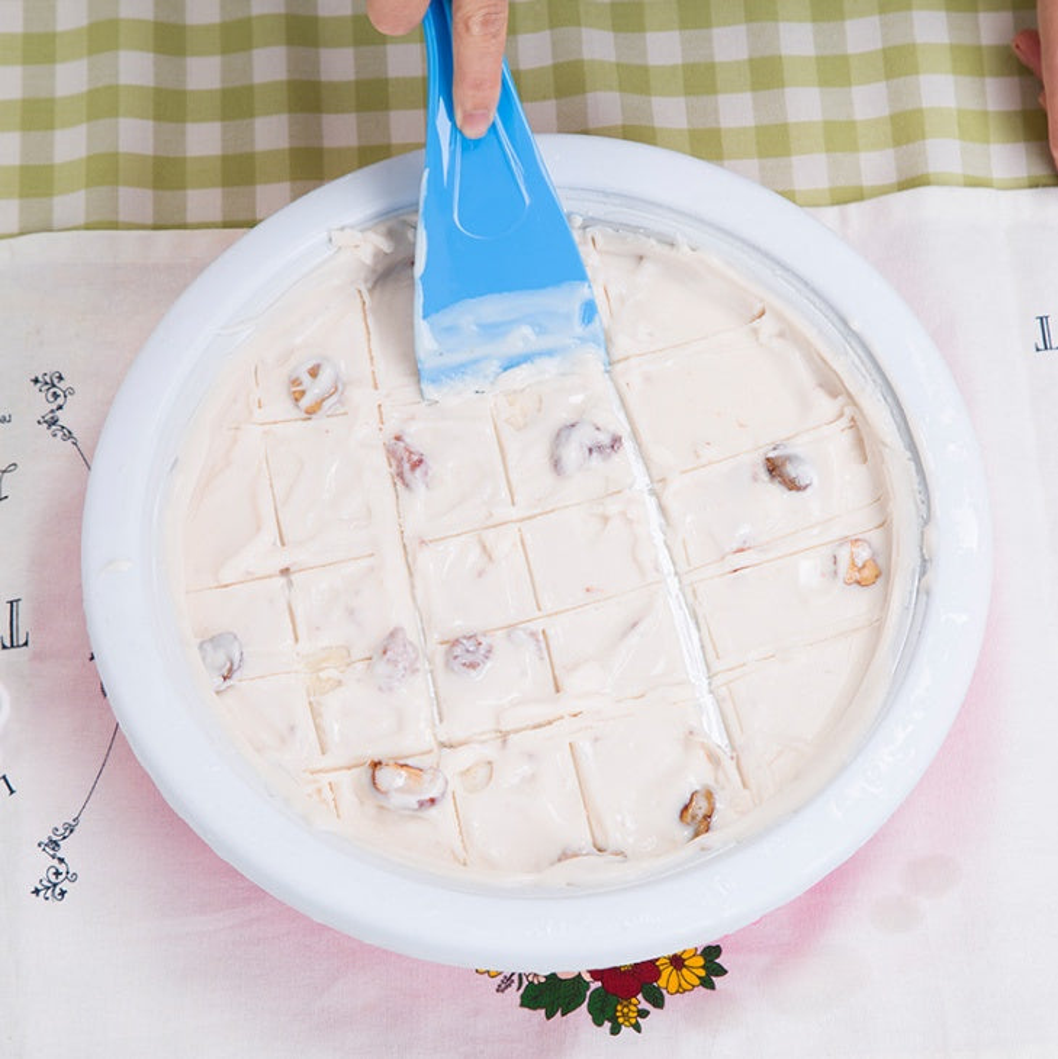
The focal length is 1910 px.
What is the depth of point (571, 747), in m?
0.571
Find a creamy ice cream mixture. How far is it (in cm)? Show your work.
Location: (543, 569)
Endpoints: (177, 557), (909, 580)
Apparent size = √((909 - 177)² + (580 - 557)²) = 732 px
True size ≈ 22.4 cm
Depth = focal length · true size / apparent size = 1910 · 22.4 / 732 = 58.4 cm
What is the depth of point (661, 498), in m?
0.593
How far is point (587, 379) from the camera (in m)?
0.603
